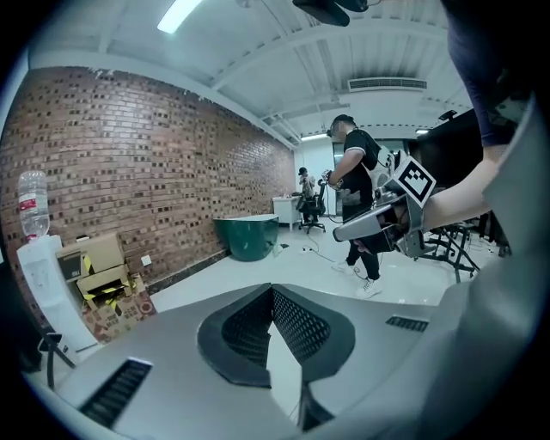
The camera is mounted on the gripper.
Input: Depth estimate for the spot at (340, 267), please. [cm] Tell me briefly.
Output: Depth: 138 centimeters.
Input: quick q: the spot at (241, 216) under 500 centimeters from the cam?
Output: yes
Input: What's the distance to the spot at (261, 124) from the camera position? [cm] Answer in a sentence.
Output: The depth is 265 centimeters.
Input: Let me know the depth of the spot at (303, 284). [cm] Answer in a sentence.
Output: I'd say 121 centimeters.
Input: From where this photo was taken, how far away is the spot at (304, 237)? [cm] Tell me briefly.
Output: 256 centimeters from the camera.
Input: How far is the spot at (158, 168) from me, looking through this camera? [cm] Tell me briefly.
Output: 107 centimeters from the camera.
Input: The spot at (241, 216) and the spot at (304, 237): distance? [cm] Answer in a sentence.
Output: It's about 132 centimeters.
